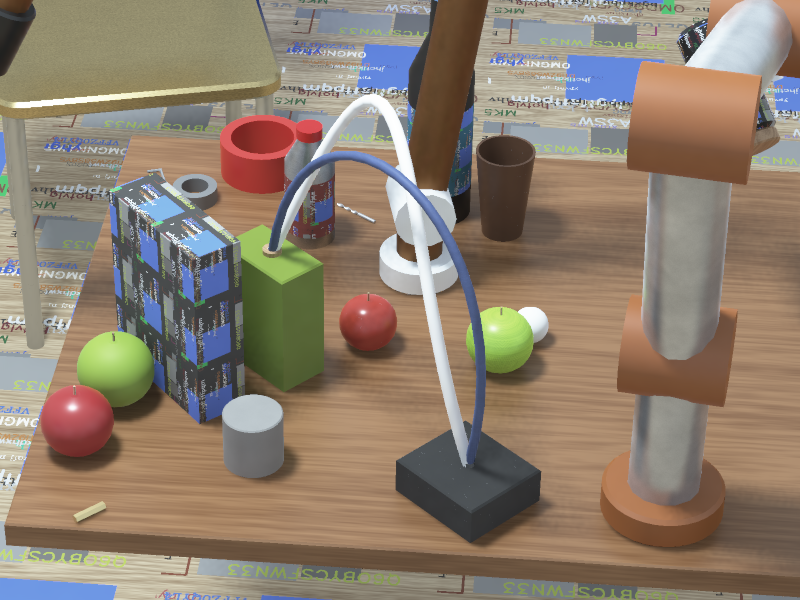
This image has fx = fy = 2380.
Q1. distance camera the cup near x=504, y=185
No need to be exact.
A1. around 2.7 meters

Q2. What depth would a depth sensor at the camera report for the cylinder near x=253, y=436? No need to be exact.
A2. around 2.4 meters

Q3. How far apart, point to point, are the cup near x=504, y=185 and the cylinder near x=253, y=436? No need to be exact.
A3. around 0.5 meters

Q4. Distance of the spot at x=505, y=471 from the lens? No need to be exact.
A4. around 2.4 meters

Q5. Kindly provide the distance between the spot at x=682, y=49 and the spot at x=147, y=341. No need to be exact.
A5. around 0.6 meters

Q6. Say the depth of the spot at x=354, y=406. No need to be exact.
A6. around 2.5 meters

Q7. Give me the range from the camera to the spot at x=682, y=49. No need to be exact.
A7. around 2.5 meters

Q8. From this vantage point, how far off is the spot at x=658, y=589? No need to be exact.
A8. around 3.4 meters

